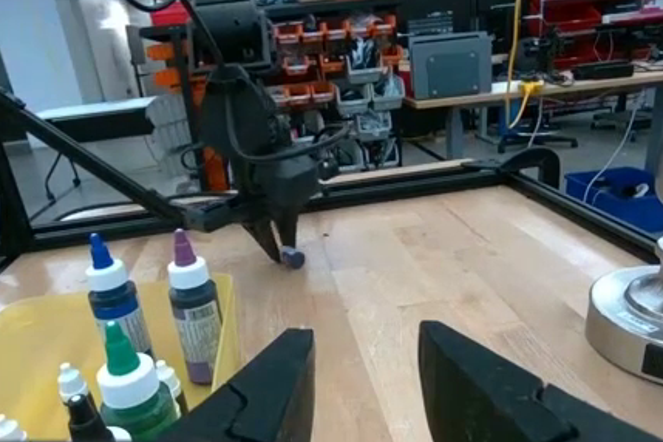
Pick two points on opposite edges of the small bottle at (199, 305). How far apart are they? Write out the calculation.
Real size: about 3.1 cm
Opposite edges: (173, 310), (216, 302)
Size in the image = sqrt((216 - 173)^2 + (310 - 302)^2) = 44 px
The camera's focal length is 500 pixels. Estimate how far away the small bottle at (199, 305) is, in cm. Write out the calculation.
Distance from the camera = focal length * real size / size in the image = 500 * 3.1 / 44 = 35.2 cm
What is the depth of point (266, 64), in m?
0.465
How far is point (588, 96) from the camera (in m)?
2.441
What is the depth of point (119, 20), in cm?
422.3
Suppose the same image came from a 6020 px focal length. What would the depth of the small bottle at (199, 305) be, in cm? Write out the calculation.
Distance from the camera = focal length * real size / size in the image = 6020 * 3.1 / 44 = 424.1 cm
